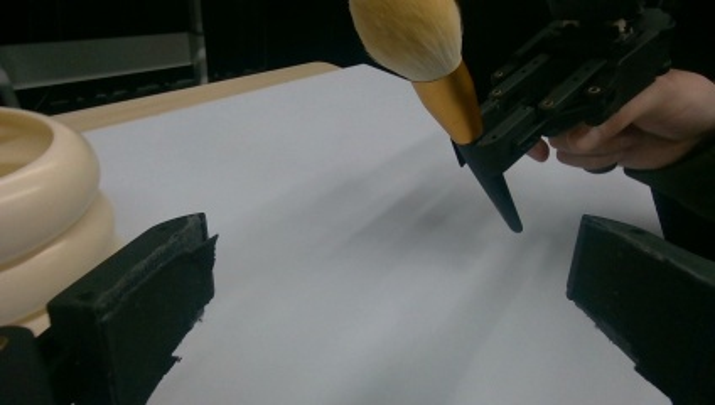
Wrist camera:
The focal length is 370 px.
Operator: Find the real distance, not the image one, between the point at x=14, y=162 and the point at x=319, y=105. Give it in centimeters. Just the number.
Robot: 34.2
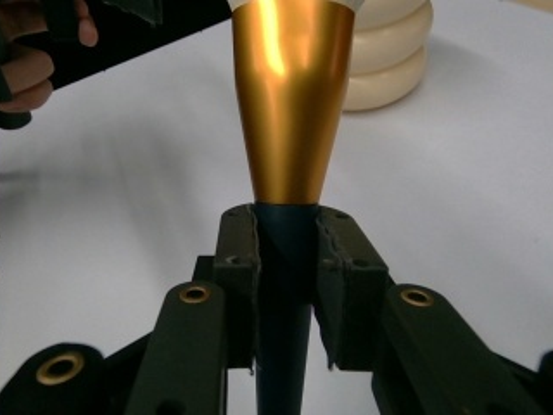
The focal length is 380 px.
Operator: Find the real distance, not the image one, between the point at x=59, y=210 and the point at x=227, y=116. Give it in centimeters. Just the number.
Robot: 15.9
